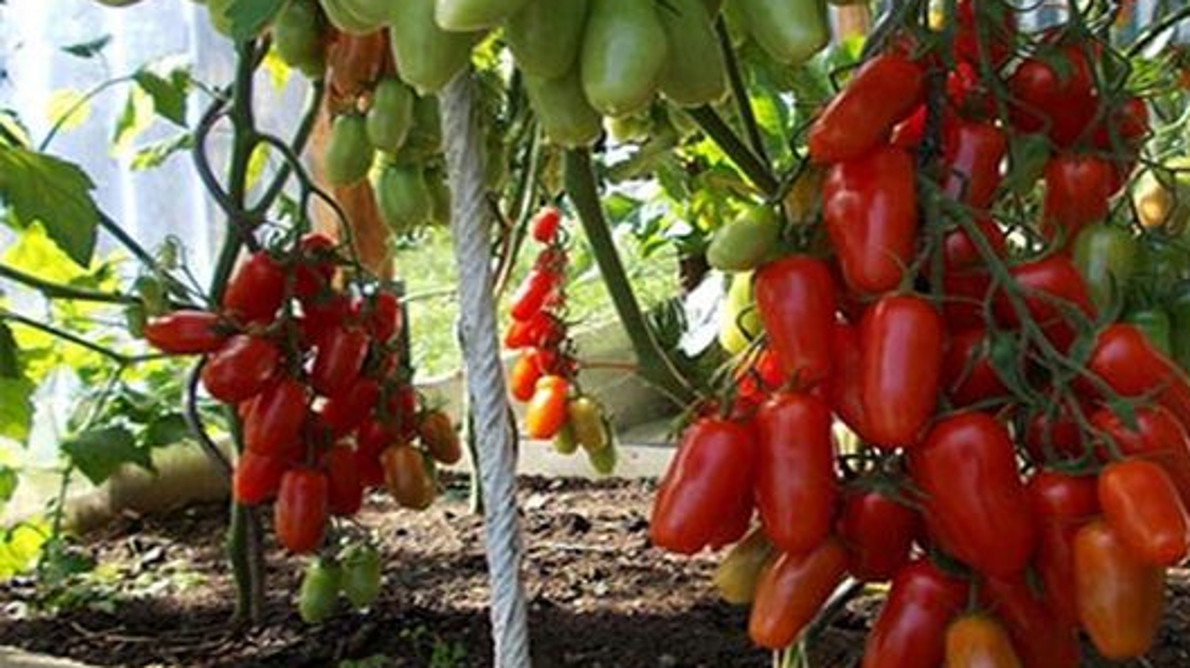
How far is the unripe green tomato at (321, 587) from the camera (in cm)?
149.1
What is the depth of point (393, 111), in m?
1.23
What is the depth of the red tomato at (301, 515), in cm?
137.7
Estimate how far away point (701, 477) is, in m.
0.78
